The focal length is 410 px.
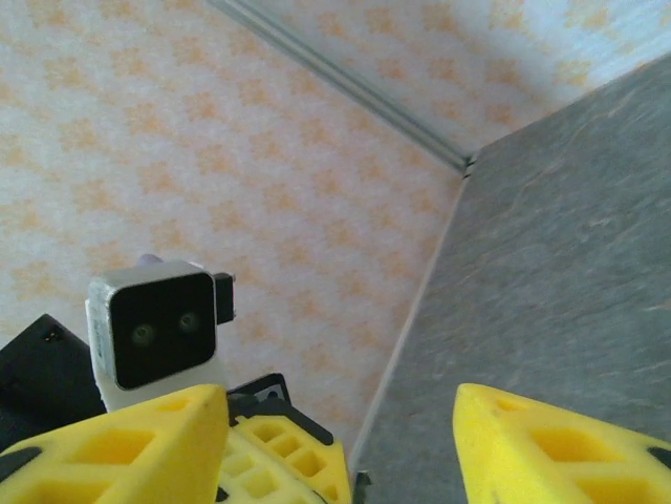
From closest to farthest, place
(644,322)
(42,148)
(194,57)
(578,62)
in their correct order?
1. (644,322)
2. (578,62)
3. (42,148)
4. (194,57)

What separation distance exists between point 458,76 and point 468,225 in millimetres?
240

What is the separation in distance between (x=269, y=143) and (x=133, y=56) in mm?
253

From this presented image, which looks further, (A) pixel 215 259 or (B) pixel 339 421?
(B) pixel 339 421

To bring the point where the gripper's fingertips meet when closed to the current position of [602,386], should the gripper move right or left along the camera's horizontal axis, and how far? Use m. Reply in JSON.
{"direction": "right", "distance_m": 0.224}

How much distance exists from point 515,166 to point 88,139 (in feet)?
2.15

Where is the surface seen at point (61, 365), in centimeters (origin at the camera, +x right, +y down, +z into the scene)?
(-13.9, 5.8, 20.2)

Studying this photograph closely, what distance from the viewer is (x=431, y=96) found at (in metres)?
0.73

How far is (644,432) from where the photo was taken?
0.992 ft

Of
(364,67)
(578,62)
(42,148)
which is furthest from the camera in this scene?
(364,67)

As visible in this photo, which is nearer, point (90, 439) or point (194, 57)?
point (90, 439)

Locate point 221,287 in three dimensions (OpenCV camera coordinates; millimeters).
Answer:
(-52, 17, 182)

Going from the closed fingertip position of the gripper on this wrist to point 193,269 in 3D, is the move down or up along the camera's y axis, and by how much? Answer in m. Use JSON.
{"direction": "up", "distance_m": 0.027}

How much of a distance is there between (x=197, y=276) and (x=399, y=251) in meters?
0.64

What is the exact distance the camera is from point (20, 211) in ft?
1.91

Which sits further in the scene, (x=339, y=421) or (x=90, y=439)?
(x=339, y=421)

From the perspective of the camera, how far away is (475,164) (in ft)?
2.46

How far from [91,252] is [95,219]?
0.162 ft

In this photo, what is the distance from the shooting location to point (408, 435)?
0.54 meters

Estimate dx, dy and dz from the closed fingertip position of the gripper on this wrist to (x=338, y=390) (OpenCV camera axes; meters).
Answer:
(-0.003, 0.212, 0.624)

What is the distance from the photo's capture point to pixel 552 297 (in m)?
0.44

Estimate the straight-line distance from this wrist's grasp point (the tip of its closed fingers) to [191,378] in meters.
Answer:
0.11

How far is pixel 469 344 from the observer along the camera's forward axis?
20.60 inches

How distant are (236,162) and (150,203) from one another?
0.15m

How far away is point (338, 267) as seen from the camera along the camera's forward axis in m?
0.74

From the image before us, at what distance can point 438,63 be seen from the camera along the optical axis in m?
0.65

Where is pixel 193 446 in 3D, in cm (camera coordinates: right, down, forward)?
(-2.7, 3.6, 7.4)
